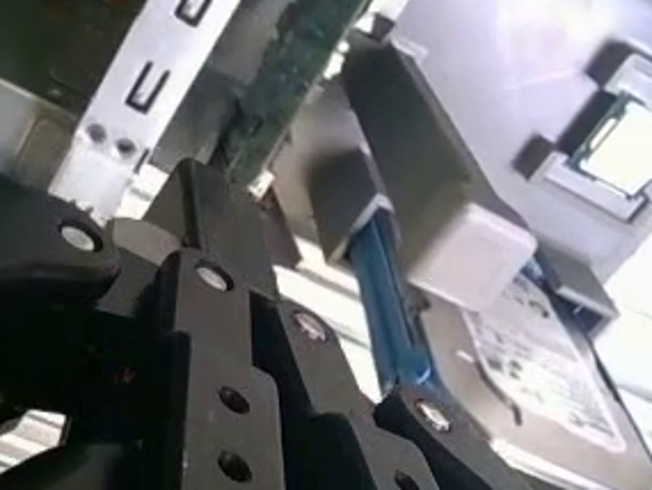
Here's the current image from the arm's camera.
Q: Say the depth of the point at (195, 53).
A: 7.3 inches.
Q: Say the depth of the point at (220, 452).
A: 3.2 inches.
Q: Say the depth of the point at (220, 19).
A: 7.2 inches.
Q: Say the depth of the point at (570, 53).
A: 14.8 inches.
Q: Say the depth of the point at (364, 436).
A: 3.9 inches.
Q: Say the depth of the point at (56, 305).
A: 4.0 inches.
